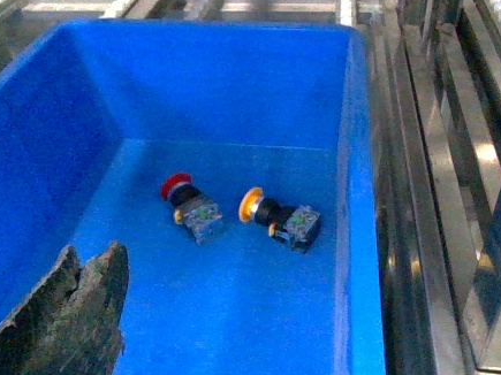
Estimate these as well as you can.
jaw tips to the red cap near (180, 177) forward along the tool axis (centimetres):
36.7
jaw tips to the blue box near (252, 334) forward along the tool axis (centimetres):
19.7
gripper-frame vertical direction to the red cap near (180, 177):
down
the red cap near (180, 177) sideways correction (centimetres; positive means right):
-13.1
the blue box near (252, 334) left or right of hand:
left
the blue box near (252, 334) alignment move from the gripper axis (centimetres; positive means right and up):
-3.9, -26.5
